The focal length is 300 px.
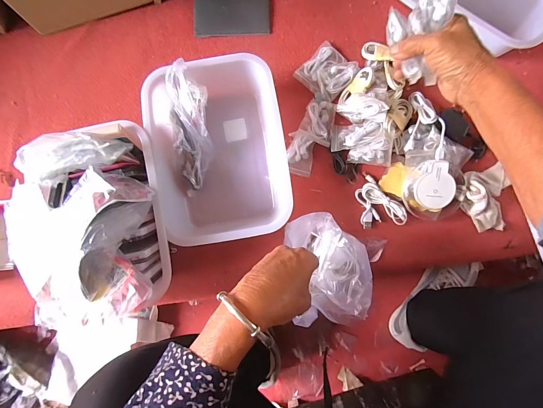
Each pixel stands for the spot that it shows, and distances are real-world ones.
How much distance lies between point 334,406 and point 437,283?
31.4 cm

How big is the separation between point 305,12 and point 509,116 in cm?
43.1

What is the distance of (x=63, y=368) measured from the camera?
67.5 cm

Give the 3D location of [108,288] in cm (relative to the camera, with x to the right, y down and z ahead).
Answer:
(-22.7, 11.7, 41.1)

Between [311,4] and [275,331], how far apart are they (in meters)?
0.669

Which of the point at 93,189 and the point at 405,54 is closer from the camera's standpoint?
the point at 405,54

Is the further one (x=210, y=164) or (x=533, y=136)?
(x=210, y=164)

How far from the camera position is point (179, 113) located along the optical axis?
1.560ft

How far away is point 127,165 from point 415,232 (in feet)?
1.629

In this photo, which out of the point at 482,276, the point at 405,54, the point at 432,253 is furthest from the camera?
the point at 482,276

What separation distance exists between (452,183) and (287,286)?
14.30 inches

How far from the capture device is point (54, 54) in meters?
0.593

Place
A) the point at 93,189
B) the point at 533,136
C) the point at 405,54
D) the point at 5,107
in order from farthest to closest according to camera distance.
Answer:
the point at 5,107 > the point at 93,189 > the point at 405,54 > the point at 533,136

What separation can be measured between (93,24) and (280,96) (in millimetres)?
408

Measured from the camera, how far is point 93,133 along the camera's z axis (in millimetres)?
440

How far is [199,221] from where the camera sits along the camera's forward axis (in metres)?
0.524

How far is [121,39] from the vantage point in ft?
1.903

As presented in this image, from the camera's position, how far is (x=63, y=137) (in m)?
0.429

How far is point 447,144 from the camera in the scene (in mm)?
500

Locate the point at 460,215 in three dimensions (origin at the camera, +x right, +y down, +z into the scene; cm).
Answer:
(32.2, 1.9, 50.3)

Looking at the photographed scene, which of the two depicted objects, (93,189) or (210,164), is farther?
(210,164)

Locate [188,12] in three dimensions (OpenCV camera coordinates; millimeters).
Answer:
(-161, -372, 575)

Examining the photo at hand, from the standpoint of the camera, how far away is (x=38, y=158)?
0.422 meters
